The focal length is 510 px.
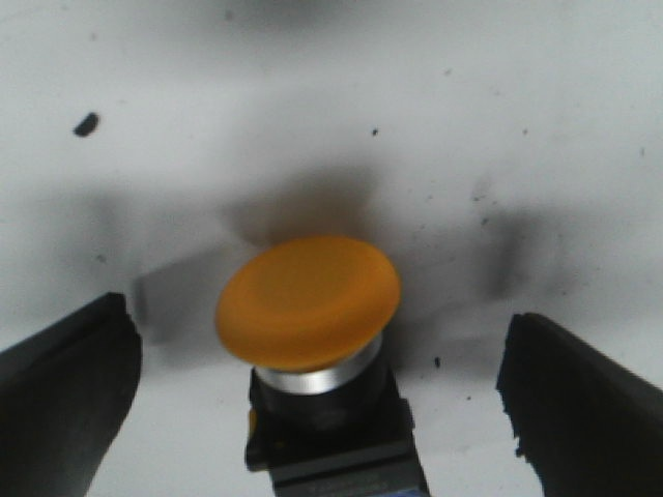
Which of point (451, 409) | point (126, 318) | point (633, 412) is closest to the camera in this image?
point (633, 412)

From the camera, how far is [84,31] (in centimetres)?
9.5

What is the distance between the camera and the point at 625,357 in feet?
0.45

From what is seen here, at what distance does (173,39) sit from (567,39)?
7.8 cm

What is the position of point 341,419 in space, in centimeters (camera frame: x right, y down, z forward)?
(0.2, 4.0, 10.4)

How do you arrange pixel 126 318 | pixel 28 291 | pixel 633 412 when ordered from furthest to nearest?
1. pixel 28 291
2. pixel 126 318
3. pixel 633 412

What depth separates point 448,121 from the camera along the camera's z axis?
10.8 cm

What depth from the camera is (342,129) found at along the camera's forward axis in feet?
0.35

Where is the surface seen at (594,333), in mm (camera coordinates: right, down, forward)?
(69, 28, 134)

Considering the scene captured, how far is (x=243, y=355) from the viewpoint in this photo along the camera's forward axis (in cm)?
9.6

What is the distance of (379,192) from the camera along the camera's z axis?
0.11 meters

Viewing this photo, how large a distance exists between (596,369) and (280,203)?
0.07 metres

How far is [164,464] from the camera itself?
0.14 metres

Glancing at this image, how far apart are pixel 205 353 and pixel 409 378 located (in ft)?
0.17

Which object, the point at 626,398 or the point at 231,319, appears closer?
the point at 626,398

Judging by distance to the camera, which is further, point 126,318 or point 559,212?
point 559,212

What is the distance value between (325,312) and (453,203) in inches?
1.60

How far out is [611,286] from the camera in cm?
12.9

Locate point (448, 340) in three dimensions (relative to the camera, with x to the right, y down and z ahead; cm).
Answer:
(3.0, 3.0, 13.1)

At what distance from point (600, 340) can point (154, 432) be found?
12.0 cm

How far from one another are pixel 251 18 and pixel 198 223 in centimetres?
4.4

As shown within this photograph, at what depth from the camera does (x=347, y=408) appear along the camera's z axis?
10.3cm

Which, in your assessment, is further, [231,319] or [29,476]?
[231,319]
